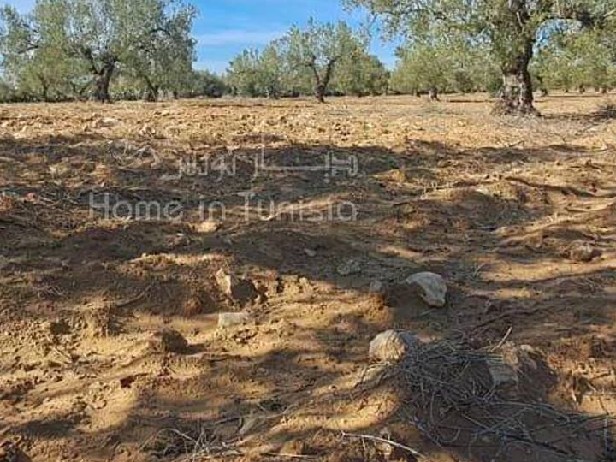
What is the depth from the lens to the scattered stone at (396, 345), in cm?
299.0
